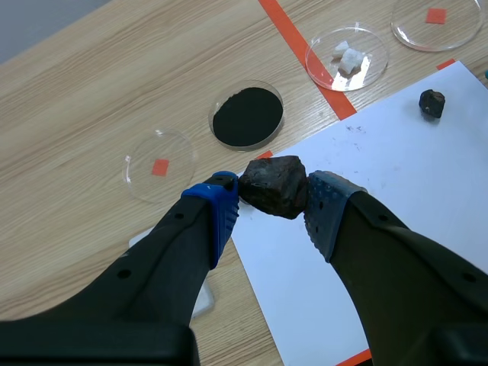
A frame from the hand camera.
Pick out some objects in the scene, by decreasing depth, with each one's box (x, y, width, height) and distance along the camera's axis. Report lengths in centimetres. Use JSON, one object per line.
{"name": "clear petri dish", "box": [124, 130, 72, 73], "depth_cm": 35.9}
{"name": "clear petri dish", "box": [208, 80, 76, 71], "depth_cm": 34.9}
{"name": "clear petri dish", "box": [306, 23, 83, 69], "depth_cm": 34.8}
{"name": "white plastic object", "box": [332, 40, 17, 19], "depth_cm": 33.8}
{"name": "clear petri dish", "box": [391, 0, 94, 52], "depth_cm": 33.5}
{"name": "white plastic object", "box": [339, 49, 19, 25], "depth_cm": 33.0}
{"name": "white plastic object", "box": [355, 51, 9, 18], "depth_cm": 32.9}
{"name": "white paper sheet", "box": [232, 63, 256, 303], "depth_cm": 28.0}

